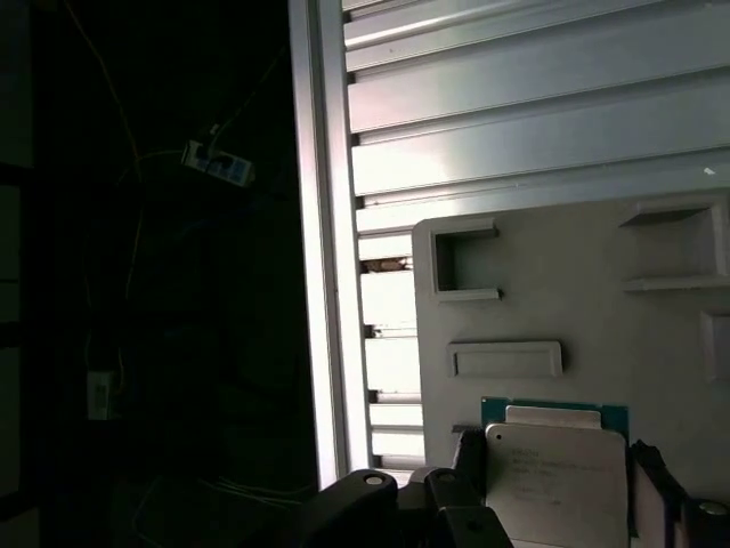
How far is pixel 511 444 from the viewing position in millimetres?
156

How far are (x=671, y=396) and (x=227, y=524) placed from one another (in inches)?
46.68

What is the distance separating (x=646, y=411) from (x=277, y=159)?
1033 mm

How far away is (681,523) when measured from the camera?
108 mm

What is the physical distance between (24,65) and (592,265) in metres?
1.692

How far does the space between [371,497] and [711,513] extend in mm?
76

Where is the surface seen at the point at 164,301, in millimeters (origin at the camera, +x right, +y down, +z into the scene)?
(-539, 52, 1227)

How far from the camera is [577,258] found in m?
0.231

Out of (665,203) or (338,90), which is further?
(338,90)

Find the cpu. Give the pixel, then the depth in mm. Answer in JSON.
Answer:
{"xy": [556, 480], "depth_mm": 148}

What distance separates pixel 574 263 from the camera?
23.1cm

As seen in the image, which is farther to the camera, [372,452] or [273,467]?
[273,467]

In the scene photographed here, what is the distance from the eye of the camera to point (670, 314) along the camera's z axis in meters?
0.218

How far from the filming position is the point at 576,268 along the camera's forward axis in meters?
0.231

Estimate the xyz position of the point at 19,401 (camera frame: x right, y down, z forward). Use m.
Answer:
(-0.994, 0.343, 1.295)

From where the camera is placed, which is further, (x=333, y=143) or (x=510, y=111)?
(x=333, y=143)

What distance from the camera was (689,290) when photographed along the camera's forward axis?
0.216 meters

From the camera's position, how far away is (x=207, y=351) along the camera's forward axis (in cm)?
117.5
